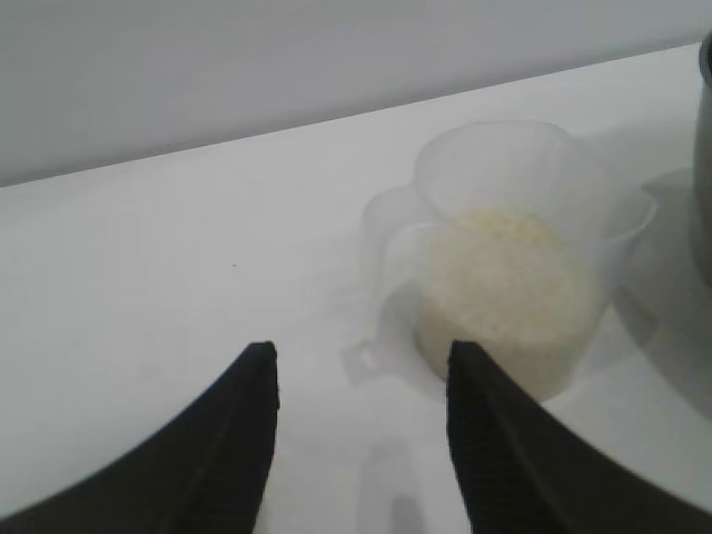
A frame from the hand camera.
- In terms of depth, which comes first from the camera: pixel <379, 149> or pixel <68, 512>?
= pixel <68, 512>
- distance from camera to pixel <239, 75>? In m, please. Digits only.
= 0.334
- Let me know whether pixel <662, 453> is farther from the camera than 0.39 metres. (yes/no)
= no
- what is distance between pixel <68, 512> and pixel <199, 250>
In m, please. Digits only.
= 0.211
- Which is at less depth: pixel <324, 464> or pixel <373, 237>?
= pixel <324, 464>
